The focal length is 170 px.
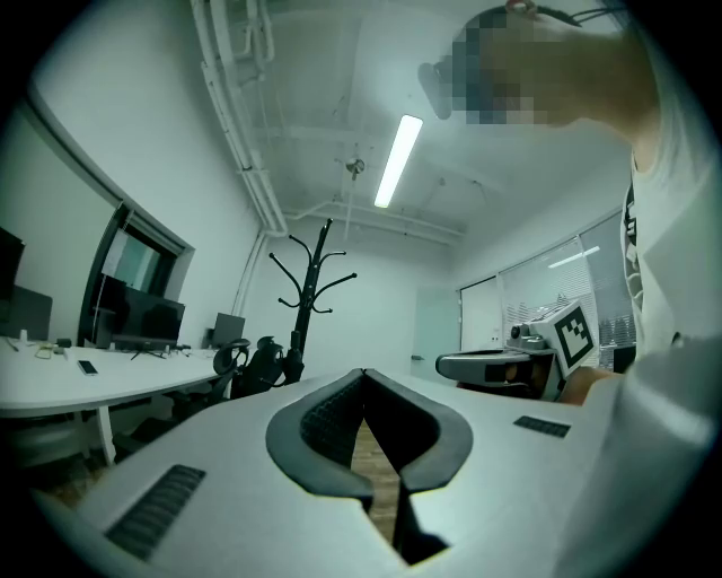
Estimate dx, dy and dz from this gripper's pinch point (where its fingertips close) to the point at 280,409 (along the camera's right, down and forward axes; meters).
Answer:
(-0.042, -0.002, -0.051)

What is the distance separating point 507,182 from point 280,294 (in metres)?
4.135

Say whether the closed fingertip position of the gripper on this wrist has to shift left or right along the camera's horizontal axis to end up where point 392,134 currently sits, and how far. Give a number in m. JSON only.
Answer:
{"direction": "right", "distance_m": 0.386}

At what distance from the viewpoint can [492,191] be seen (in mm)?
2185

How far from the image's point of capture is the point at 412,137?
3.992 ft

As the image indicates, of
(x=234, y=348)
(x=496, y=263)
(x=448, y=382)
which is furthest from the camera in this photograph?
(x=448, y=382)

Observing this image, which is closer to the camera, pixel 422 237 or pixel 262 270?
pixel 262 270

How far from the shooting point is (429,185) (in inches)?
96.78

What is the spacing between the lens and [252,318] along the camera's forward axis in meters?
2.569

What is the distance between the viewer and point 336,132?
1.756 m

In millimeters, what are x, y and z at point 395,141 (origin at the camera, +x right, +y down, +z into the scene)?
(318, -1357, 1291)

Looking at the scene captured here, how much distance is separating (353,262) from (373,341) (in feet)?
4.759

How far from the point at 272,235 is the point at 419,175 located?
8.773 ft

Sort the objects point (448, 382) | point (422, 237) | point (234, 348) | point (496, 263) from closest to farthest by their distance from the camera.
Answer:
1. point (234, 348)
2. point (496, 263)
3. point (448, 382)
4. point (422, 237)

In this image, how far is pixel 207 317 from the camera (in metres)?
1.717

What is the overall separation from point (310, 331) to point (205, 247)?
6.237 ft

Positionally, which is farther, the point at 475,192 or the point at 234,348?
the point at 475,192

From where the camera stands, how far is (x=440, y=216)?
307.2 cm

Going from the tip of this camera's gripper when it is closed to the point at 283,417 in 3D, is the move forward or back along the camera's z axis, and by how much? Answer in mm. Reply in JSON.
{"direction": "back", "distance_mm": 55}

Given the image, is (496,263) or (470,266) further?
(470,266)

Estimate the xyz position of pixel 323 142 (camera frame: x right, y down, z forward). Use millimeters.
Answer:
(-537, -2033, 1951)

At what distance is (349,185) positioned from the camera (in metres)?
2.662

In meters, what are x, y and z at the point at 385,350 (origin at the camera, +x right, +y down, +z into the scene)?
(0.410, 1.093, 2.803)

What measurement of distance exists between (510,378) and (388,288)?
2973 millimetres

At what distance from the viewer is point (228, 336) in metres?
1.950

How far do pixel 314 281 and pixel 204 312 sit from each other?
2005mm

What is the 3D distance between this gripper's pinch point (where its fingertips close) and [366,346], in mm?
2817
